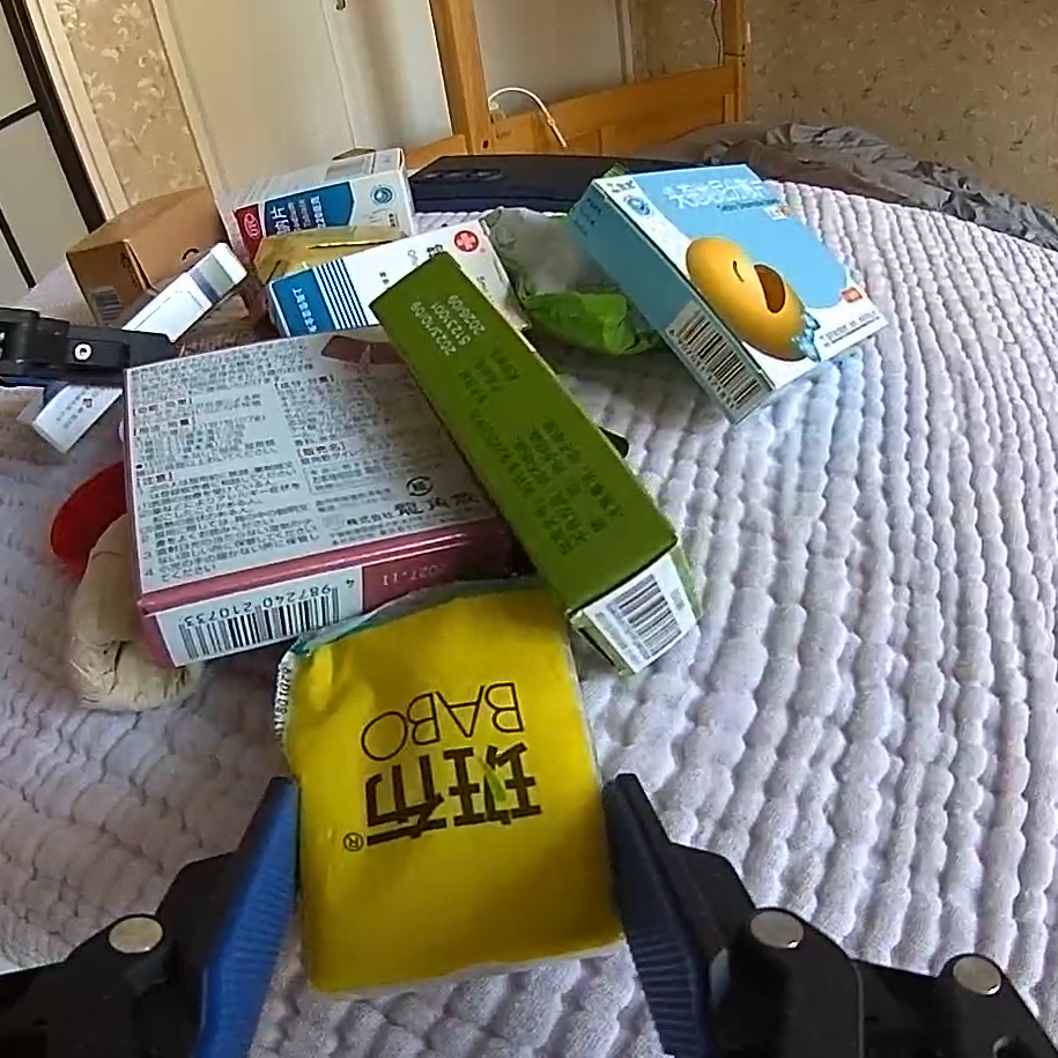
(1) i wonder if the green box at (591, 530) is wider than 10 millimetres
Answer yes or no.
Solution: yes
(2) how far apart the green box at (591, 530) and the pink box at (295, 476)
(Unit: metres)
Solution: roughly 0.064 metres
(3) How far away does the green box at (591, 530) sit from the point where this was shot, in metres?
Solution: Depth: 0.117 metres.
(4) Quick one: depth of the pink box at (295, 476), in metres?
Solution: Looks like 0.144 metres.
